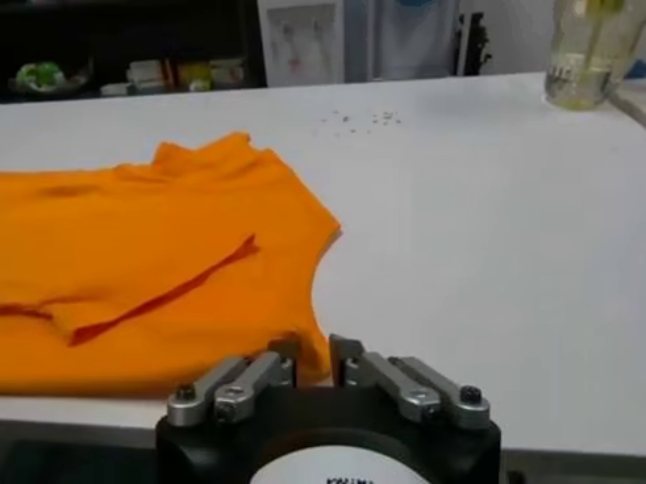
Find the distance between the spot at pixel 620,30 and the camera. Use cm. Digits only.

50.6

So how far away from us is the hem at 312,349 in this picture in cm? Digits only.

27.0

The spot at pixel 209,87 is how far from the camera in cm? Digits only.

181.1

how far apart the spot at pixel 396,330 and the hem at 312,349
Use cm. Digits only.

5.7

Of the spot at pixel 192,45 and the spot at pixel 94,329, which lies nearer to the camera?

spot at pixel 94,329

